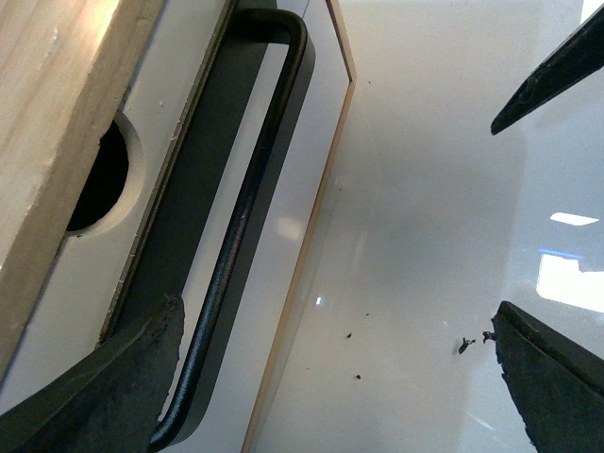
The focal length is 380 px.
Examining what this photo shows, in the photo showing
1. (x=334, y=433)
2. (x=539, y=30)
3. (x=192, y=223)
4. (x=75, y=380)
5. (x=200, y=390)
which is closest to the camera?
(x=75, y=380)

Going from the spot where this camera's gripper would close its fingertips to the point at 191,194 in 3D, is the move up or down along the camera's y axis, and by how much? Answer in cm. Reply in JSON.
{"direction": "up", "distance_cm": 3.5}

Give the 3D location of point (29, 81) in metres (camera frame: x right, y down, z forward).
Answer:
(-0.079, -0.044, 0.109)

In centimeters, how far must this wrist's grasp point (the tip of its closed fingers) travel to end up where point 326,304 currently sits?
18.6

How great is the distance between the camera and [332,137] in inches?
11.85

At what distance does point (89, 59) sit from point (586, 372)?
0.457 ft

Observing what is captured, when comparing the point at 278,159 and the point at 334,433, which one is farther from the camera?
the point at 334,433

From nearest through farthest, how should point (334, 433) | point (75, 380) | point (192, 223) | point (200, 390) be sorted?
1. point (75, 380)
2. point (200, 390)
3. point (192, 223)
4. point (334, 433)

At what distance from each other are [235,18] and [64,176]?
3.50 inches

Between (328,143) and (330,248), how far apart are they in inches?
3.22

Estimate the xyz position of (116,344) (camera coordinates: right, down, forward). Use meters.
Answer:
(-0.039, 0.024, 0.079)

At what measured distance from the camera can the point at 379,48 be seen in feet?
1.093

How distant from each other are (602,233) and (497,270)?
6.8 centimetres

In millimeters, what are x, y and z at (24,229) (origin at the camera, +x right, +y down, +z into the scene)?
(-70, -1, 94)

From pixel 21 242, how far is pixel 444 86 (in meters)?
0.307

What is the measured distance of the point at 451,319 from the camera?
25.6cm

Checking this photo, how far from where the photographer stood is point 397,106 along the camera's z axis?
31.3cm

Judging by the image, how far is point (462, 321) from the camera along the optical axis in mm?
253

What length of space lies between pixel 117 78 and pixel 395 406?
245 millimetres

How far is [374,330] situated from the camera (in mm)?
269

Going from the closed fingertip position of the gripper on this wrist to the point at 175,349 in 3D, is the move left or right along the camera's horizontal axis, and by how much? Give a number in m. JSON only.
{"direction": "left", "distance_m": 0.041}

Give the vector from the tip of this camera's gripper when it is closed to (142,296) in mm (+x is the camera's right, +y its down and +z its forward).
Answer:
(-63, 1, 26)

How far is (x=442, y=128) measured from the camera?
0.296m

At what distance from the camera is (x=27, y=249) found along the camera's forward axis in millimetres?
95

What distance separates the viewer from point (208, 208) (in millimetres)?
148

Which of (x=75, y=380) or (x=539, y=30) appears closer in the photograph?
(x=75, y=380)
